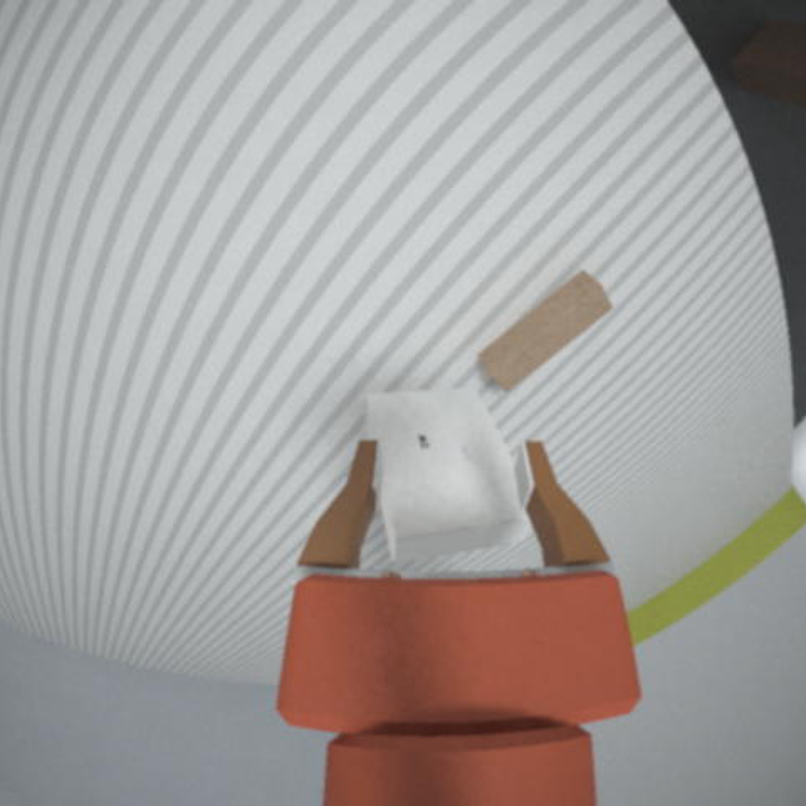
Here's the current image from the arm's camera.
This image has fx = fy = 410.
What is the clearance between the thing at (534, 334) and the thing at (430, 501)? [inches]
0.6 inches
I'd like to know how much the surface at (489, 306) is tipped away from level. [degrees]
0°
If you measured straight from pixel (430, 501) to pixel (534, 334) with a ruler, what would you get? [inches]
4.3 inches
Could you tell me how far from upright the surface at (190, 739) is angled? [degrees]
0°
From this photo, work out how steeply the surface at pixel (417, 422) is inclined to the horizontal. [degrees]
90°
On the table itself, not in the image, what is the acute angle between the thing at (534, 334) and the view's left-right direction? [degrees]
42°
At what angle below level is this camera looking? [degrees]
47°
